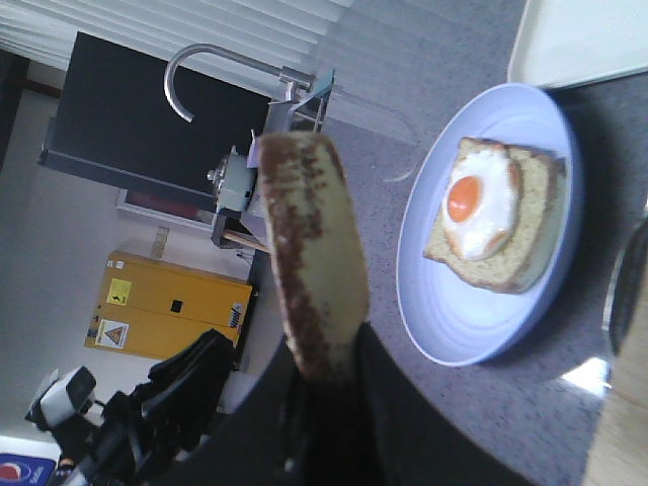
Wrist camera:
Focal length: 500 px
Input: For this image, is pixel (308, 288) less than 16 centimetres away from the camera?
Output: yes
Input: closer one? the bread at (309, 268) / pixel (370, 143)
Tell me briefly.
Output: It's the bread at (309, 268).
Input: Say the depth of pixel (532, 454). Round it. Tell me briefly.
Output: Maybe 31 centimetres.
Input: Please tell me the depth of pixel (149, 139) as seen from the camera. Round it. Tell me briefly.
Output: It's about 211 centimetres away.
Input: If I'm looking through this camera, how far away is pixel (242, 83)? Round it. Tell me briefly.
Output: Its depth is about 207 centimetres.
